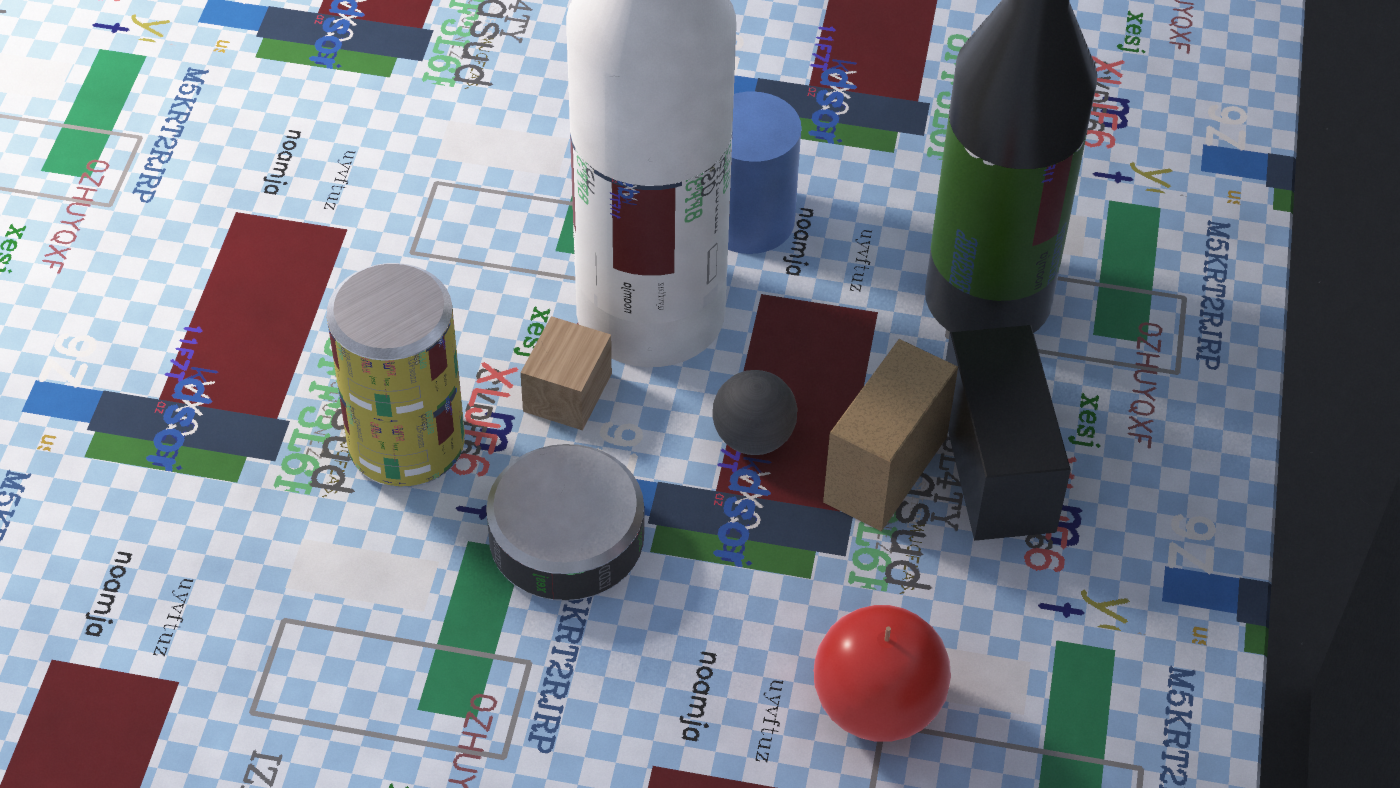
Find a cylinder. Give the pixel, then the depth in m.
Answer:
[763, 172], 1.436 m

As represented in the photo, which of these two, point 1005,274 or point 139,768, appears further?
point 1005,274

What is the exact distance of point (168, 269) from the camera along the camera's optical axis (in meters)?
1.476

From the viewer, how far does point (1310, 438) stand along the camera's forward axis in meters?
2.553

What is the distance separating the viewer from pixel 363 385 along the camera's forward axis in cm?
130.9

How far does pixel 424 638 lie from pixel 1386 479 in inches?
57.86

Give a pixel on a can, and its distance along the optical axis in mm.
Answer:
(397, 373), 1297 mm

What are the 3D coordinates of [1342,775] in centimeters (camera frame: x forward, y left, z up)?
(213.2, -55.3, -32.8)

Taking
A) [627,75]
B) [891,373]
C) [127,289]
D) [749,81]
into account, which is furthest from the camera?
[749,81]

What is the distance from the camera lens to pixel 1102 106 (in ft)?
5.158

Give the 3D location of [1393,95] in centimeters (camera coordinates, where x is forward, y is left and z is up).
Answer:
(285.9, -80.0, 34.4)

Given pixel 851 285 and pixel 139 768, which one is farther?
pixel 851 285

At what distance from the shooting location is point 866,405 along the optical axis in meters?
1.339

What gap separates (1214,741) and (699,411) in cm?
34.2

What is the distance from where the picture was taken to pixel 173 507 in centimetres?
137.0

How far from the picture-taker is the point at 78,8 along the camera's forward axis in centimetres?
161.1

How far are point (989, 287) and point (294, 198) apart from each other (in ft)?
1.406

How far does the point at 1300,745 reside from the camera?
7.646 feet

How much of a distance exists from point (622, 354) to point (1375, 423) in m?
1.357
